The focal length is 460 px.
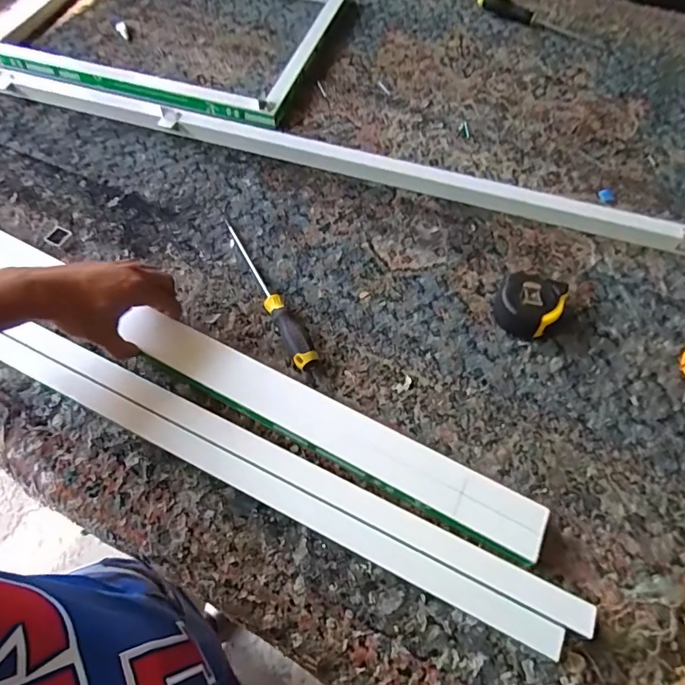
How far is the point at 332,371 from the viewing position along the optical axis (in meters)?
0.509

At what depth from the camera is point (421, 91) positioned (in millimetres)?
776

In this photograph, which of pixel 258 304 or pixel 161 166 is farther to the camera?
pixel 161 166

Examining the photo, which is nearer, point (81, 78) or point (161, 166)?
point (161, 166)

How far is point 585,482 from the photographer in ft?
1.528

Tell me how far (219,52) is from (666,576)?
95.3 cm

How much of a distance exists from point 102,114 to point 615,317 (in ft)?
2.556

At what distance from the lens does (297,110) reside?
0.722m

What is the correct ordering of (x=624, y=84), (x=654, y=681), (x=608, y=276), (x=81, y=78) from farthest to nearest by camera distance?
1. (x=624, y=84)
2. (x=81, y=78)
3. (x=608, y=276)
4. (x=654, y=681)

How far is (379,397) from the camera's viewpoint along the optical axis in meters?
0.498

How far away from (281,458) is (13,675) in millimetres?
243

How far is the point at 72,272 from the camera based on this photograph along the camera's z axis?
1.317 feet

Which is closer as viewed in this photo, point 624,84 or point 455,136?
point 455,136

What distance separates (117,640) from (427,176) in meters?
0.626

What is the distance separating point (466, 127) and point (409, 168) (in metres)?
0.151

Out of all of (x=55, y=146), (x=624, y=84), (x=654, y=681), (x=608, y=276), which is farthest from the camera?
(x=624, y=84)

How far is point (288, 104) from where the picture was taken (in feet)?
2.363

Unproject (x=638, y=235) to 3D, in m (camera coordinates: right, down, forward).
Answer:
(0.381, -0.138, 0.629)

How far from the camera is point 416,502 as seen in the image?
426 mm

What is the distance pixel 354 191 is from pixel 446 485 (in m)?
0.419

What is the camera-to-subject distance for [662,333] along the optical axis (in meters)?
0.561

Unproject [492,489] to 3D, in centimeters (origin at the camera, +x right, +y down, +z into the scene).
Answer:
(13.7, 13.8, 43.4)

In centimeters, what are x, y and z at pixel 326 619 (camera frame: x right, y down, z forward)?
(-1.6, 23.9, 38.6)
